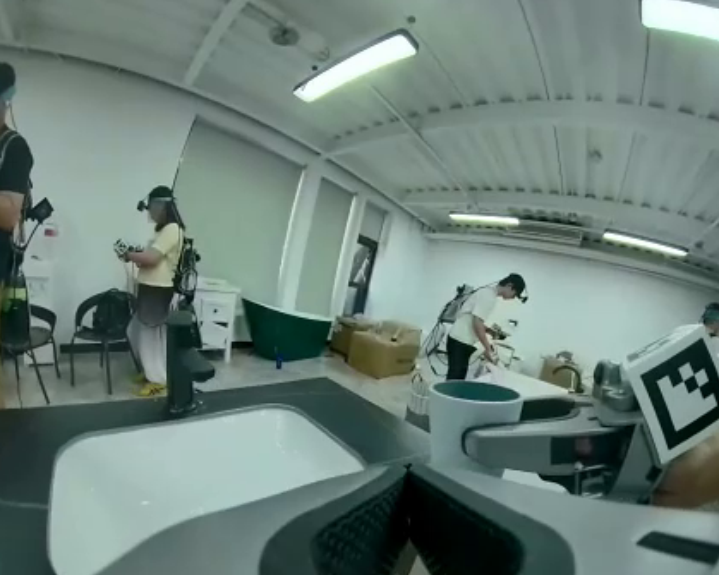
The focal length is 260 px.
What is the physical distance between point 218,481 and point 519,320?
5101 mm

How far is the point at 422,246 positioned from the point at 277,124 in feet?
12.250

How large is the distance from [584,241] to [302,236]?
15.627 feet

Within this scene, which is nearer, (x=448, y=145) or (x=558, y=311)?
(x=448, y=145)

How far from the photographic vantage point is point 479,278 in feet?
16.042

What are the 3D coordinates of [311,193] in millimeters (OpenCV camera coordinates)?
(-701, -1365, 3790)

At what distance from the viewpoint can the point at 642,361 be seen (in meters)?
0.093

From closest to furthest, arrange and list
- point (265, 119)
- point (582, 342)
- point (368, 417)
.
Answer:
point (368, 417), point (265, 119), point (582, 342)

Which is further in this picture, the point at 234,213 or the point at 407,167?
the point at 407,167

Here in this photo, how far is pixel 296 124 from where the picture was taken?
3.158m

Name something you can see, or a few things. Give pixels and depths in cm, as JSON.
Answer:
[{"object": "cup", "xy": [472, 416], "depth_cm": 16.0}]

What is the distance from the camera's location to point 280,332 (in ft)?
9.509

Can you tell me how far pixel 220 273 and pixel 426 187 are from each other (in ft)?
11.302

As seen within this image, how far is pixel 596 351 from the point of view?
3279 millimetres

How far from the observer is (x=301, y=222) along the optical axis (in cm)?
373.6

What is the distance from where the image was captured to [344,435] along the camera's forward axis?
1.521ft

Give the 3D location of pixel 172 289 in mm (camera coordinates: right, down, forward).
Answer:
(-1382, -36, 1780)

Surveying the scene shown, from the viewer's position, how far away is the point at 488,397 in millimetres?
201
